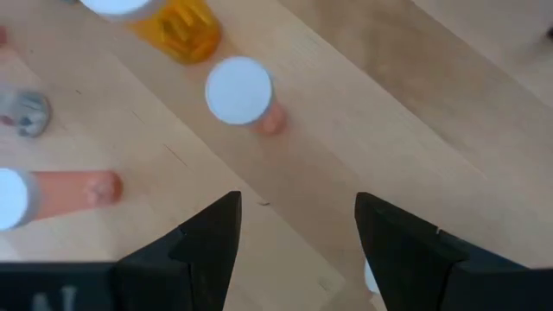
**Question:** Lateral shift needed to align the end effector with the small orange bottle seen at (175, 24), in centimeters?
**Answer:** 7 centimeters left

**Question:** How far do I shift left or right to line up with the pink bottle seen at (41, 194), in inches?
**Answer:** 5 inches left

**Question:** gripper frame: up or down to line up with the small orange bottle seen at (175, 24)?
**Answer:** up

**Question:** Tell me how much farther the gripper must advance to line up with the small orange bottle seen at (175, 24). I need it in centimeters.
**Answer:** 8 centimeters

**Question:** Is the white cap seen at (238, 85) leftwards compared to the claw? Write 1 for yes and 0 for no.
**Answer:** 1

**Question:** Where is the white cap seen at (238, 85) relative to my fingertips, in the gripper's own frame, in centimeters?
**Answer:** 2 centimeters left, 4 centimeters up, 1 centimeter forward

